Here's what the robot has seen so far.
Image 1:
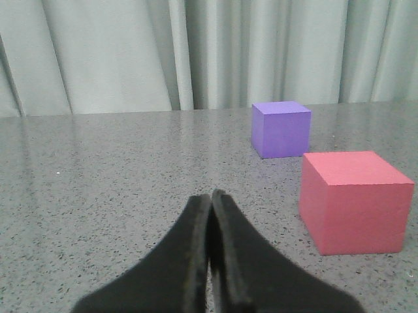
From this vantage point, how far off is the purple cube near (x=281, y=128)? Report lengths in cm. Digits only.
40.0

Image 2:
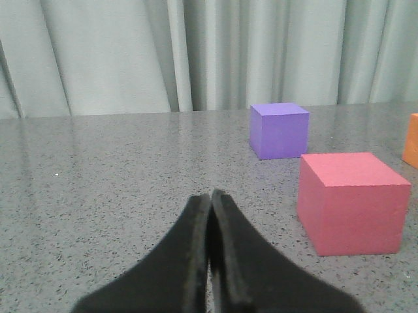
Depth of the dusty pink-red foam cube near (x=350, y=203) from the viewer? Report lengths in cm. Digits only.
22.5

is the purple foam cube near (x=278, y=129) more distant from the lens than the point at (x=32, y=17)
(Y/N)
N

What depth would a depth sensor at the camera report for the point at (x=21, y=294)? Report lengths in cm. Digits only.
21.2

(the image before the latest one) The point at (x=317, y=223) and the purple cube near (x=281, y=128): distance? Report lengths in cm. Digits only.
17.3

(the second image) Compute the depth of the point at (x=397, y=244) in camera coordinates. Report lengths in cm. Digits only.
23.8

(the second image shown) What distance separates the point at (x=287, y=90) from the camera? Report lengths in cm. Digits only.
69.2

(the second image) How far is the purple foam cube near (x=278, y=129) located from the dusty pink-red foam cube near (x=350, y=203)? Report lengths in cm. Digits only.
18.5

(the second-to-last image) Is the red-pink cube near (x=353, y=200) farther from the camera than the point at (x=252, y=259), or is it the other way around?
red-pink cube near (x=353, y=200)

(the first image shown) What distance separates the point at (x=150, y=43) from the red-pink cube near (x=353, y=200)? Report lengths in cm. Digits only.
49.3

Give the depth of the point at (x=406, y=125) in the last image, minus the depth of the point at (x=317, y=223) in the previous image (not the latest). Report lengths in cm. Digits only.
28.9

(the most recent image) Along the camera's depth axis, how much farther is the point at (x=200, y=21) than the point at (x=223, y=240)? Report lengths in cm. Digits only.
53.0

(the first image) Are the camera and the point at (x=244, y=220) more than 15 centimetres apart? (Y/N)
N

